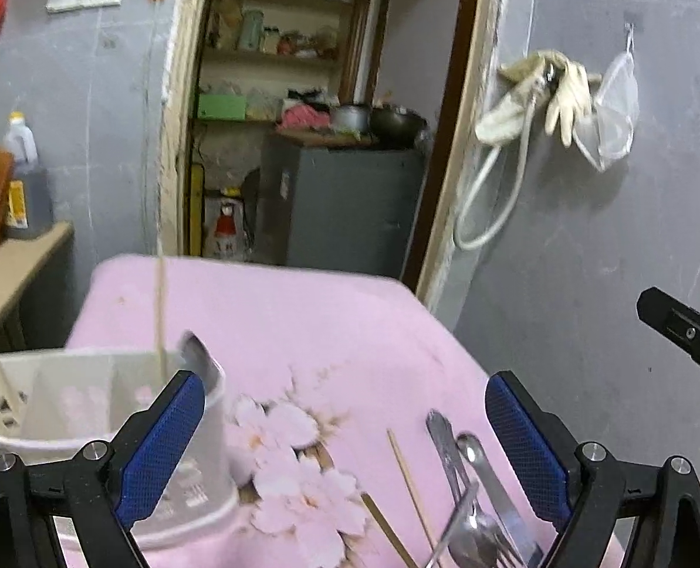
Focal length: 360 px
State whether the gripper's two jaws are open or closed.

The gripper's jaws are open, with a wide gap between them.

In the actual world, pixel x=212, y=56 is how far from pixel x=209, y=128? Give it in m.

0.42 m

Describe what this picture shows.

A gripper with blue pads reaches over a table with a pink floral cloth, where a white plastic holder stands near loose cutlery and sticks, with rubber gloves hanging on a grey wall and a doorway to a cluttered storage area behind.

Given pixel x=212, y=56 and the pink tablecloth near x=316, y=326, return the one closer to the camera.

The pink tablecloth near x=316, y=326

Of pixel x=555, y=236 and pixel x=277, y=414, which one is farther from the camera?

Pixel x=555, y=236

Distance between the pink tablecloth near x=316, y=326 and pixel x=229, y=223 please
Give it in m.

1.36 m

